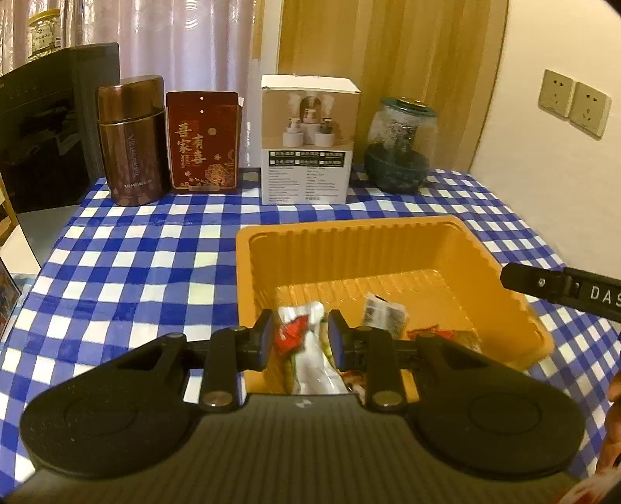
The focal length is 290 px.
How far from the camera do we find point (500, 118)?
0.525 metres

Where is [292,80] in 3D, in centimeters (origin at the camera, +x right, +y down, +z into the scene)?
(-1.5, -23.4, 36.6)

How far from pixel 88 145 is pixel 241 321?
608 mm

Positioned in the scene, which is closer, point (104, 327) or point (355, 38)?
point (104, 327)

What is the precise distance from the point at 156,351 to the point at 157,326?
20.5cm

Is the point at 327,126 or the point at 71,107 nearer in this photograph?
the point at 327,126

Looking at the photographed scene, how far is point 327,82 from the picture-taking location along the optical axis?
0.371 metres

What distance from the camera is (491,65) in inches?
18.66

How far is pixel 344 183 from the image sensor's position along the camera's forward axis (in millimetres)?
442

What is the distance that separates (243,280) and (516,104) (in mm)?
677

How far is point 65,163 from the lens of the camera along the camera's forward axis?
0.542 metres

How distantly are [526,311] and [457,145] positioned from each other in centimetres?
51.8

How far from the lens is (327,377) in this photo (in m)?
0.213

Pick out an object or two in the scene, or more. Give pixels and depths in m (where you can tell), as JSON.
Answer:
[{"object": "black appliance", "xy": [51, 128]}, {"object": "red box", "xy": [204, 142], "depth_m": 0.396}, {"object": "white carton", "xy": [309, 140], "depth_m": 0.390}, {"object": "blue checked tablecloth", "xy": [136, 264], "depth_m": 0.314}, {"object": "brown canister", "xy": [132, 140], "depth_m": 0.352}, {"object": "green glass jar", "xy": [402, 144]}]

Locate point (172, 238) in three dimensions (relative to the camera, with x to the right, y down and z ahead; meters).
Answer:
(-0.174, -0.009, 0.359)

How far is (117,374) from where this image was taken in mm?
60

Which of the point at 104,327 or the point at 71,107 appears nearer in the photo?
the point at 104,327

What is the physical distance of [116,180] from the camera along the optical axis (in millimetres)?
377
